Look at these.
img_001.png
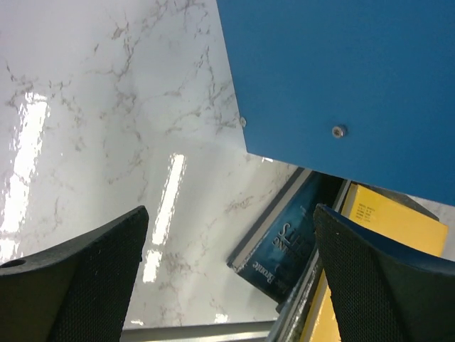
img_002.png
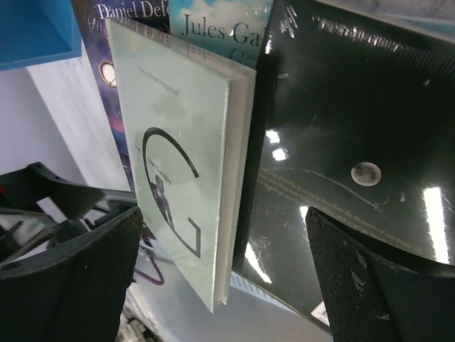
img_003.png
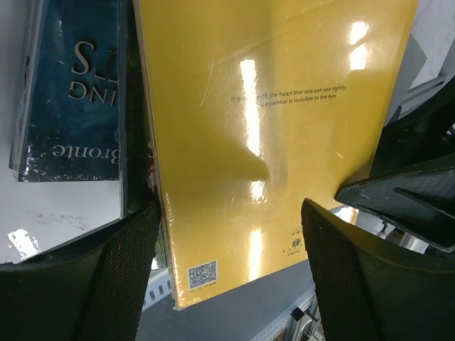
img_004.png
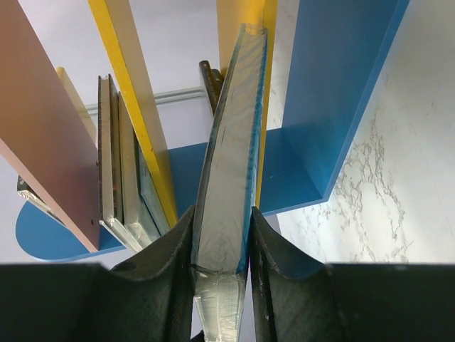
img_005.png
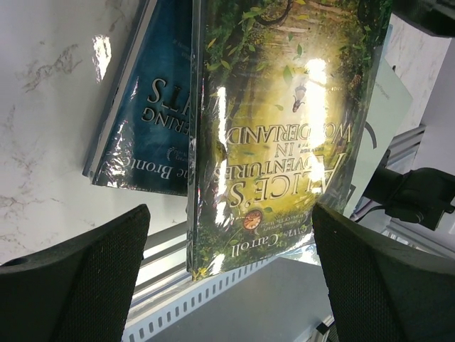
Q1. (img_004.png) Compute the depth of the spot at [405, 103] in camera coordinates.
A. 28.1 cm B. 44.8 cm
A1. A

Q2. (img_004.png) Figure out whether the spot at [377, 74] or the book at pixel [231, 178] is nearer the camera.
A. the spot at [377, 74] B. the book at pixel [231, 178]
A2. B

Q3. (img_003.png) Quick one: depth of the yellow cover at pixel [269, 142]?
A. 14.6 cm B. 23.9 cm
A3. A

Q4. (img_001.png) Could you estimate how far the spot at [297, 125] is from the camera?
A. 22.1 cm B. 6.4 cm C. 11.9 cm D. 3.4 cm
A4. A

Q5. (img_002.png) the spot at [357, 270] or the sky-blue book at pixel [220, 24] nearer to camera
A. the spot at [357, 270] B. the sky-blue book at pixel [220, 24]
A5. A

